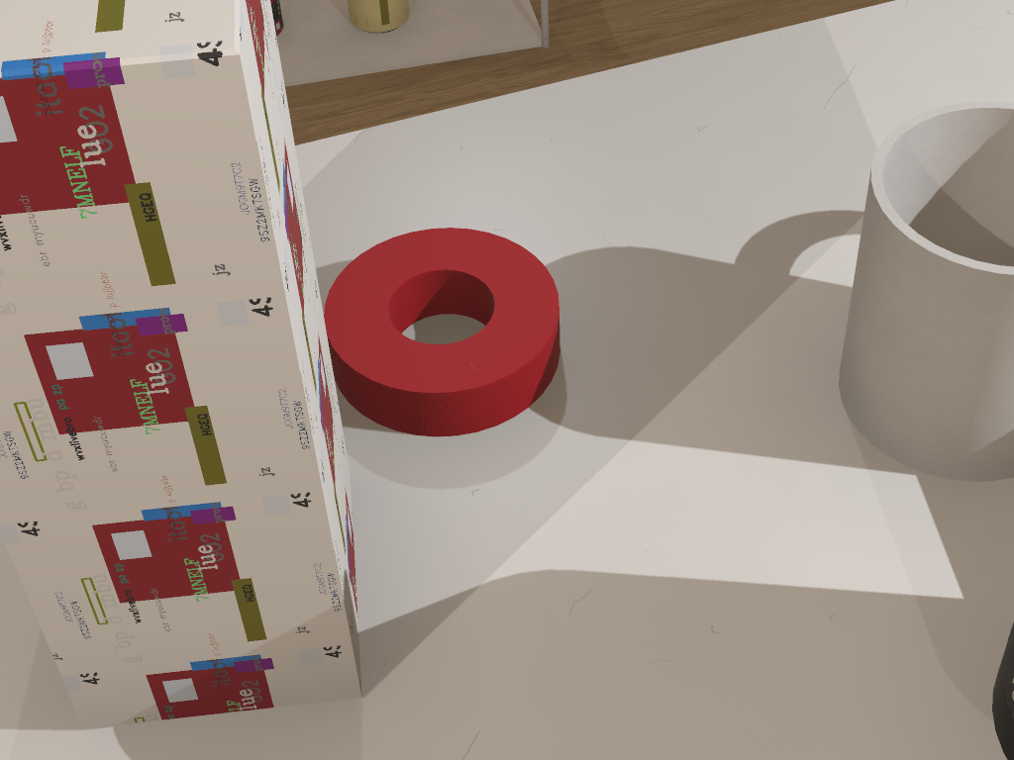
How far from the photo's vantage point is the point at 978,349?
1.405 ft

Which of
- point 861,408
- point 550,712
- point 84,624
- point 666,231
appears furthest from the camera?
point 666,231

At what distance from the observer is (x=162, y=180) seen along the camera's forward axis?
0.296 meters

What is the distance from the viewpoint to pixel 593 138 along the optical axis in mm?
577

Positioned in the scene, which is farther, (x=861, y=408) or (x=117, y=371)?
(x=861, y=408)

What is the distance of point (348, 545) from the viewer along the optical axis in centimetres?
43.1

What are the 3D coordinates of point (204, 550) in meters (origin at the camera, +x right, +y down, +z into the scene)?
(-0.068, 0.039, 0.374)

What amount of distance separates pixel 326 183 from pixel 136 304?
0.835 ft

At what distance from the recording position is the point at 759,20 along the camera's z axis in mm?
2209

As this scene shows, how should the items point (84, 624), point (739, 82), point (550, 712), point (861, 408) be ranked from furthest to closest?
point (739, 82) → point (861, 408) → point (550, 712) → point (84, 624)

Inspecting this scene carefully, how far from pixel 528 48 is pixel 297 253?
1.871m

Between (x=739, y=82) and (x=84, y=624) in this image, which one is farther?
(x=739, y=82)

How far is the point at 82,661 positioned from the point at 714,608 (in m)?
0.163

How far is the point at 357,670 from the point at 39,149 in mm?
179

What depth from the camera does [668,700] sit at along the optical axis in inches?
16.56

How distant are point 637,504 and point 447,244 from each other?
0.350 ft

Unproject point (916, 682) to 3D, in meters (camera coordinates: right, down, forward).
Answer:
(0.104, 0.077, 0.421)

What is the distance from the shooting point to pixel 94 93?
28.1cm

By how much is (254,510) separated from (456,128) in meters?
0.251

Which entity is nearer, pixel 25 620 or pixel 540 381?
pixel 25 620

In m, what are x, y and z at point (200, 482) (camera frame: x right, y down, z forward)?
(-0.066, 0.022, 0.356)

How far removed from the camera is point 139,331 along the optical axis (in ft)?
1.057

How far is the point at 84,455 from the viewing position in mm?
346
